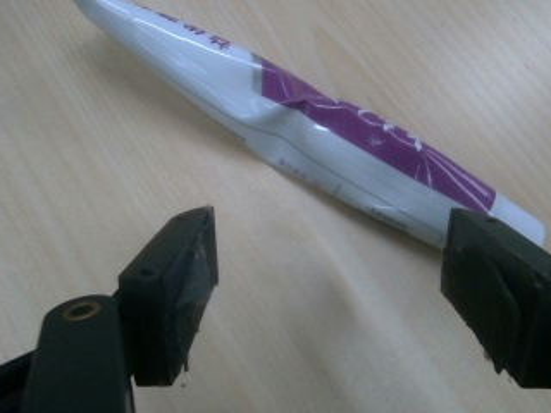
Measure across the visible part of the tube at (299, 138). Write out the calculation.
Physical size: about 3.3 cm
Edge pixels: (284, 169), (322, 96)
Size in the image = sqrt((322 - 284)^2 + (169 - 96)^2) = 82 px
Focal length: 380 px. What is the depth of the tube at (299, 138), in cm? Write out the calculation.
Distance from the camera = focal length * physical size / size in the image = 380 * 3.3 / 82 = 15.3 cm
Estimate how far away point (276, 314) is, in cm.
14.2
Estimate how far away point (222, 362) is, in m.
0.134
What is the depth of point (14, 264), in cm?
13.2
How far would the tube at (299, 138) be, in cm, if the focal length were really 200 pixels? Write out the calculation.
Distance from the camera = focal length * physical size / size in the image = 200 * 3.3 / 82 = 8.0 cm
